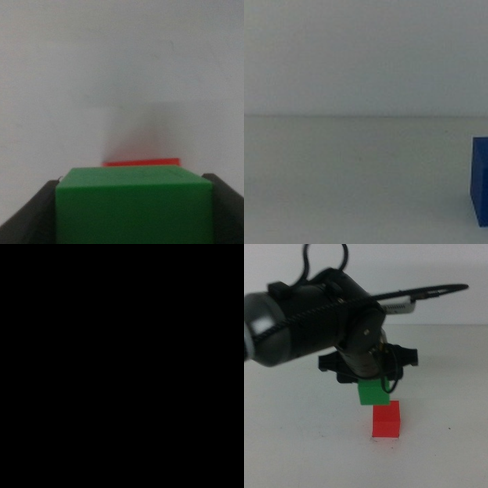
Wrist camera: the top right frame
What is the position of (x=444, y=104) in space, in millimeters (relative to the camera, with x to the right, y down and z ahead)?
(81, -18, 652)

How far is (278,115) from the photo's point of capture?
658mm

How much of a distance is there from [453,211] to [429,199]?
27 mm

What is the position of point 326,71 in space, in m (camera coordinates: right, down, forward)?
(-0.039, -0.051, 0.645)

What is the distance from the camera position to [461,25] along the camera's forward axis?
616mm

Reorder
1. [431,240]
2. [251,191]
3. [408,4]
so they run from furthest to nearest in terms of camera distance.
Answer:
[408,4]
[251,191]
[431,240]

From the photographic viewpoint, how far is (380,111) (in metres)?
0.660

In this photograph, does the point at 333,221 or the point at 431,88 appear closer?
the point at 333,221

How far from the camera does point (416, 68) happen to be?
638mm

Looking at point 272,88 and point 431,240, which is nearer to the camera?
point 431,240

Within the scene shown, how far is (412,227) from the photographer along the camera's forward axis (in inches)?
18.16

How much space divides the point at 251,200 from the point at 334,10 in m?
0.214

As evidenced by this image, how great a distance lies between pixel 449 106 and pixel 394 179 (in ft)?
0.498

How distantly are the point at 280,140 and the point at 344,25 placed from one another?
0.128 meters

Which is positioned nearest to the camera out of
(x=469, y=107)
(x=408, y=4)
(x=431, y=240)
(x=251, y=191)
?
(x=431, y=240)

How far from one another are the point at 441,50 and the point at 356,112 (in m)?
0.111

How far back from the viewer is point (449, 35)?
0.621 meters

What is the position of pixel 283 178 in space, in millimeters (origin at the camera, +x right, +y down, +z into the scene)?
(-69, 48, 536)

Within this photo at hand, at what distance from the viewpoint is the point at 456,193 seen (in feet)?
1.664

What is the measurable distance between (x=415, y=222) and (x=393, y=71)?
21.3 centimetres

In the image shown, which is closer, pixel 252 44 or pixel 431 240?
pixel 431 240

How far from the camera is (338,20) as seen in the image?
622 millimetres

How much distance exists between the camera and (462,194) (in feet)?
1.656
